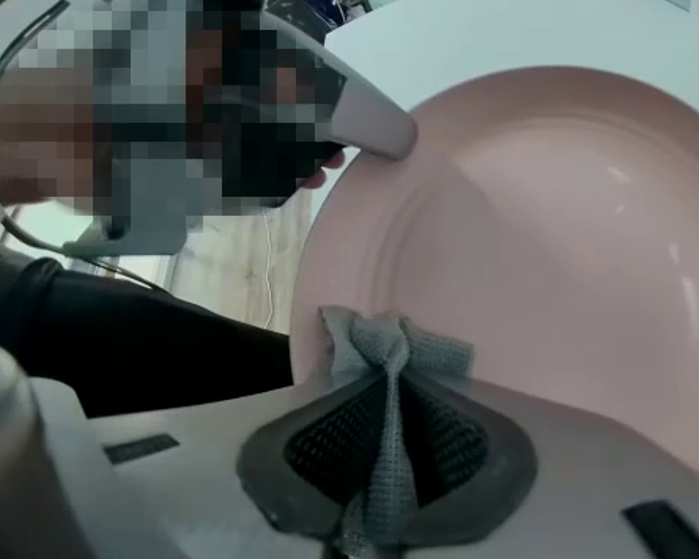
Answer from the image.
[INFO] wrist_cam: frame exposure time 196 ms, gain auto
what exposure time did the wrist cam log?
196 ms
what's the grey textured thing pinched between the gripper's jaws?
It's a piece of grey cloth.
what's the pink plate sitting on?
a white tabletop
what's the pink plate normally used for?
It's used for serving or eating food.
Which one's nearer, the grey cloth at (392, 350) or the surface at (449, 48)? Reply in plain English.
The closer one is the grey cloth at (392, 350).
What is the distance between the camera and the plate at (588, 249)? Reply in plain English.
It's roughly 8 cm from the lens.
